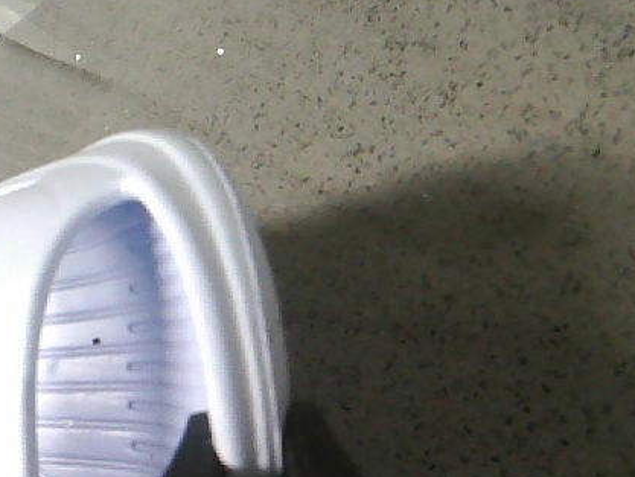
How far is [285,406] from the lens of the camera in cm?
10.1

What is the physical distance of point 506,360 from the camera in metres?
0.207

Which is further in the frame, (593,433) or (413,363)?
(413,363)

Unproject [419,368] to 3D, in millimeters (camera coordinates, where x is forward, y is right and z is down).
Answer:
(229, 31, 39)

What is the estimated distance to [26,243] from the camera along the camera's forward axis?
123 millimetres

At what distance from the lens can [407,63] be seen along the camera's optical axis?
280 millimetres

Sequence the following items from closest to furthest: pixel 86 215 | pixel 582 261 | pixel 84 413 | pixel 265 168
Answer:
pixel 86 215, pixel 84 413, pixel 582 261, pixel 265 168

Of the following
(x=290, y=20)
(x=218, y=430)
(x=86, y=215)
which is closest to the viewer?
(x=218, y=430)

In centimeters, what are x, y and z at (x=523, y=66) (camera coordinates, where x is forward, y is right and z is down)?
(23.8, 6.3, -5.3)

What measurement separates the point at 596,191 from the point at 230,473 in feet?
0.482

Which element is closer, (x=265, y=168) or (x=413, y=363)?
(x=413, y=363)

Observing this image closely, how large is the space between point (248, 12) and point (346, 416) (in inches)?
9.17

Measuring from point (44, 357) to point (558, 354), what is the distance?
0.127 m

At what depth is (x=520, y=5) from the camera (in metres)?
0.248

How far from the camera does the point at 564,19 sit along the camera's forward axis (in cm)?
23.2

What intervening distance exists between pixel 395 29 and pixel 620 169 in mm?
120

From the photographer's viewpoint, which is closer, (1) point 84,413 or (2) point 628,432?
(1) point 84,413

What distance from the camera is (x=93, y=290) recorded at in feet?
0.504

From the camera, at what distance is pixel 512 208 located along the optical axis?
0.223 m

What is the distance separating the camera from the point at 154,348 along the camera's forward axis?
15.0cm

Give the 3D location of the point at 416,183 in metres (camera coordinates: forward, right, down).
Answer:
(0.255, 0.033, -0.018)

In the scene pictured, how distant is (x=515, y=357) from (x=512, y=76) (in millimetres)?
89
